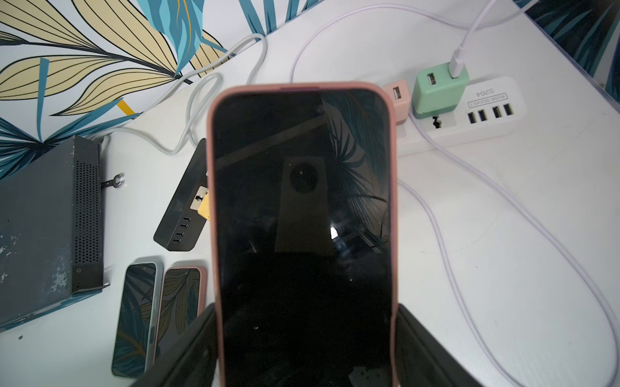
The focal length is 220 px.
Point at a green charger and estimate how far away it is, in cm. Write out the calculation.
Position in the image: (438, 89)
Edges: (433, 66), (446, 112)
Span in the image = √((446 − 433)² + (112 − 66)²) = 48 px
Real span ≈ 4.8 cm
Depth = focal length × real span ÷ span in the image = 220 × 4.8 ÷ 48 = 22.0 cm
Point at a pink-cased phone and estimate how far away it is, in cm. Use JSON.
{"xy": [285, 87], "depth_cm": 8.1}
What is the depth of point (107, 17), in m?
0.339
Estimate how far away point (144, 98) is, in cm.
46.5
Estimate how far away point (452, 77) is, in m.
0.197
